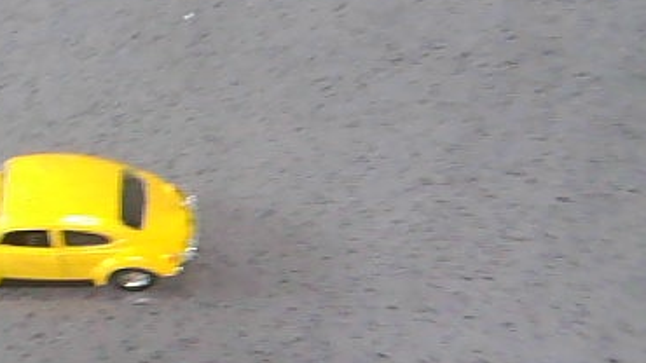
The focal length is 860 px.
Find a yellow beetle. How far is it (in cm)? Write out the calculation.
Pixel: (93, 220)
Edges: (50, 154), (50, 281)
Size in the image = 281 - 154 = 127 px
Physical size ≈ 4.8 cm
Distance from the camera = focal length * physical size / size in the image = 860 * 4.8 / 127 = 32.5 cm
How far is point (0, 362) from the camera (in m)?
0.32
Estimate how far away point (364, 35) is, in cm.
40.4
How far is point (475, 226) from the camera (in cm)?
34.7
